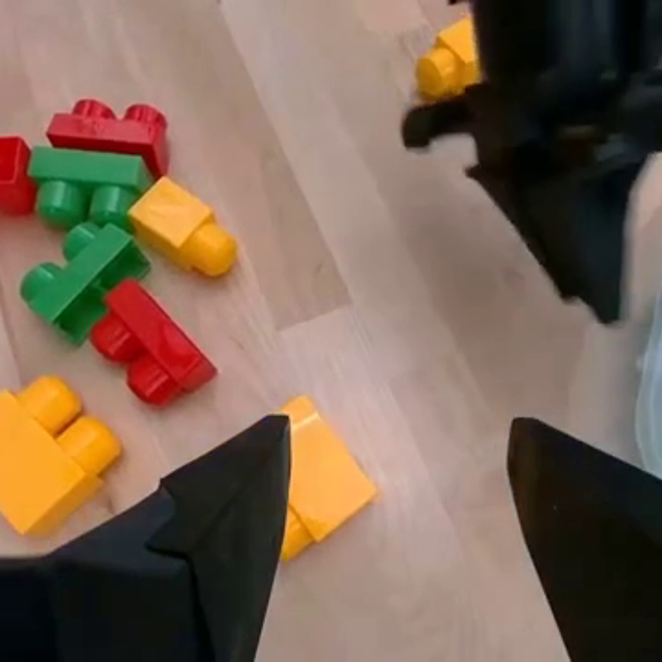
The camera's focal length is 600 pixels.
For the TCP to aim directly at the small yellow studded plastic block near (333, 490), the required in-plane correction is 1.9 centimetres to the left and 12.0 centimetres down.
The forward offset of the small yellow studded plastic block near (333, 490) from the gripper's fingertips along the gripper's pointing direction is 15.3 centimetres.
